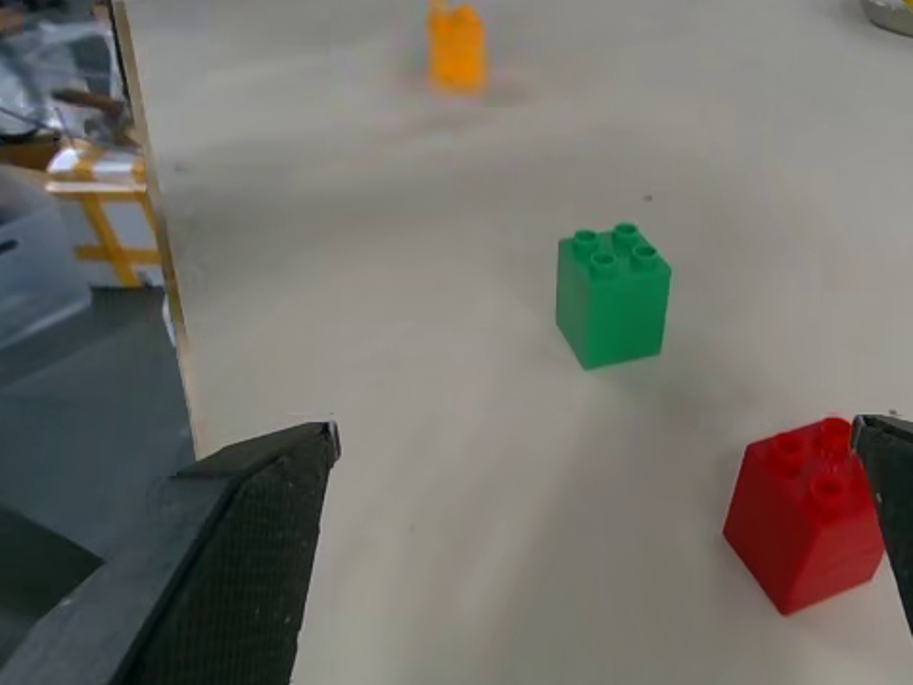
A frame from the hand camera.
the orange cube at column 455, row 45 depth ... 46 centimetres.
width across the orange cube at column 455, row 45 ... 4 centimetres.
